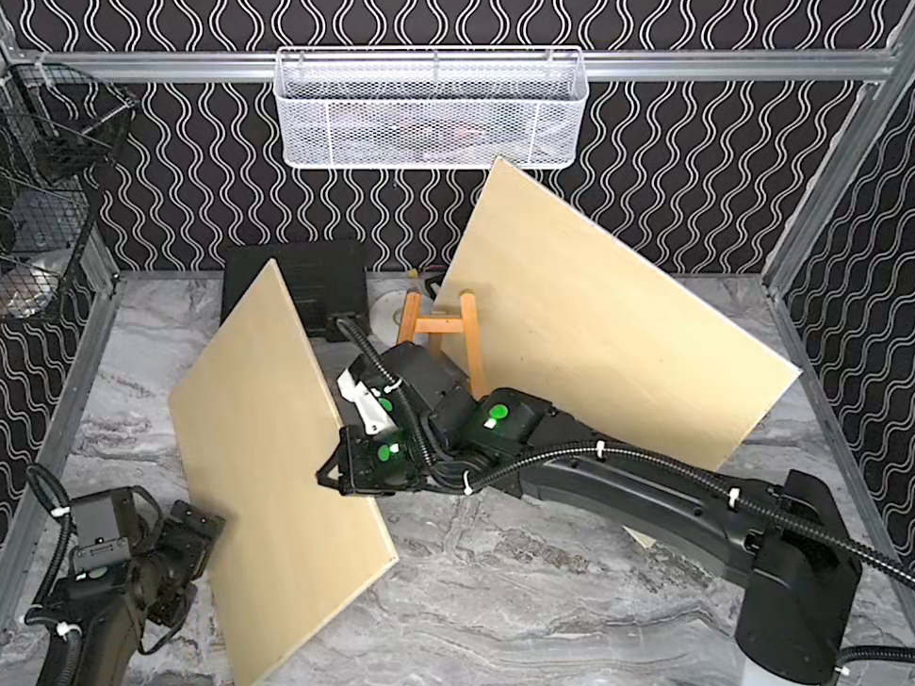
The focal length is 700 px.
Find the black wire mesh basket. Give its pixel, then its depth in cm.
(10, 219), 92.8 cm
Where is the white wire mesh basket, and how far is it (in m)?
(392, 106), 0.612 m
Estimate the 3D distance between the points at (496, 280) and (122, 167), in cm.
62.0
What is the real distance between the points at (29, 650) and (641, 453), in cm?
75.6
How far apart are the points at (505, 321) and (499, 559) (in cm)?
31.2
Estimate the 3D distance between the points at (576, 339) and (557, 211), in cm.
16.1
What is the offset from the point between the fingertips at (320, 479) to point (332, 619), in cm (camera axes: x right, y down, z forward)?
1.7, 13.7, -4.6
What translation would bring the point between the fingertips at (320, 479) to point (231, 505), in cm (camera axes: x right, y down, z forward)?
-12.8, 5.6, 12.1
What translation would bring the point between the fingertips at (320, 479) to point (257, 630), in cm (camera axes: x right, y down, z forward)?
-8.0, 18.6, 4.8
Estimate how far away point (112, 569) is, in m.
0.639
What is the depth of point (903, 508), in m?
0.948
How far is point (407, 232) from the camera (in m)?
1.209
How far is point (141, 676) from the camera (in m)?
0.826
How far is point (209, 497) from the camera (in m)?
0.947
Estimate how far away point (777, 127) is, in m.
1.050
